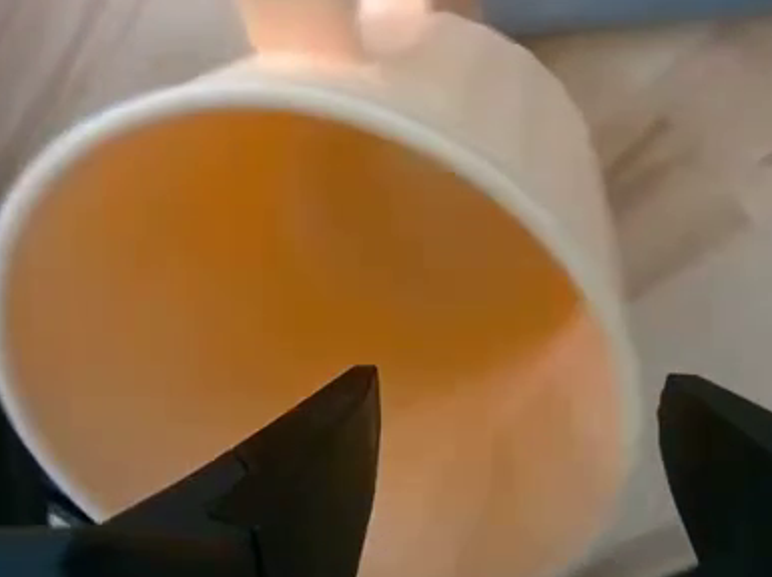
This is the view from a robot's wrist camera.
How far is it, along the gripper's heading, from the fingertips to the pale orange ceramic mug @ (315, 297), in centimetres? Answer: approximately 7.3 centimeters
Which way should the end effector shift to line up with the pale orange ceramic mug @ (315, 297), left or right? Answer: left
